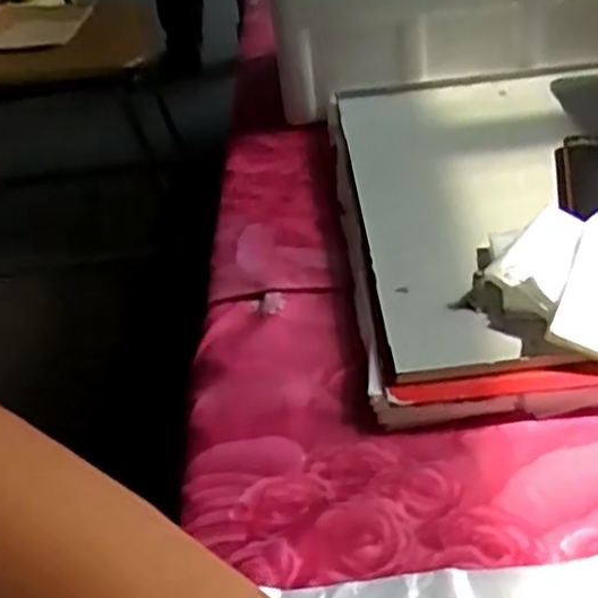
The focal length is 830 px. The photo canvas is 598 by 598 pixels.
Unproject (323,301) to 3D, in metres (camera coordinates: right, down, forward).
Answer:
(0.019, 0.002, 0.632)

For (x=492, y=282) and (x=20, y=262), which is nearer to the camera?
(x=492, y=282)

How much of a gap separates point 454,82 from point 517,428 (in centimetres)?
42.1

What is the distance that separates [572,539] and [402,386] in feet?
0.421

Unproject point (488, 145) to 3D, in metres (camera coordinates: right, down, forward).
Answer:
(0.166, -0.134, 0.718)

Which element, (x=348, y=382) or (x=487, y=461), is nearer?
(x=487, y=461)

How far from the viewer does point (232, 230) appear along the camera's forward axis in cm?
76.2

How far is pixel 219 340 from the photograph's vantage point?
61.9 centimetres

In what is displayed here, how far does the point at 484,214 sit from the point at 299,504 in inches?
10.53

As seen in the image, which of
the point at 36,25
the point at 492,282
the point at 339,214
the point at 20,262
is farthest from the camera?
the point at 20,262

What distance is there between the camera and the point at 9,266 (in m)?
1.818

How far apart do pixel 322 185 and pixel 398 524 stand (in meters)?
0.393

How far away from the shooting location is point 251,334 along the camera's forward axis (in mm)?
613

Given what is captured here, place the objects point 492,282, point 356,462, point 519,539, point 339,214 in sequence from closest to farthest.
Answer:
point 519,539, point 356,462, point 492,282, point 339,214

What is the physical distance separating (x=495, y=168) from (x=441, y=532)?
0.327 metres

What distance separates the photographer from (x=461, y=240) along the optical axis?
24.11 inches

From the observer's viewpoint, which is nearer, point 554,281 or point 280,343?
point 554,281

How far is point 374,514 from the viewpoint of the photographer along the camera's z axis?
1.523 ft

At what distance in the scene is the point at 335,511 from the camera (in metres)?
0.469

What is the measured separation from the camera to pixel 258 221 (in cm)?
75.9

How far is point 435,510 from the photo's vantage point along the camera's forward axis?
1.530 feet

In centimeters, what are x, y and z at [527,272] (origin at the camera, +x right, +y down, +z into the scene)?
(14.8, -1.7, 53.3)

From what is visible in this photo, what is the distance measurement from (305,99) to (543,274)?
0.412 m
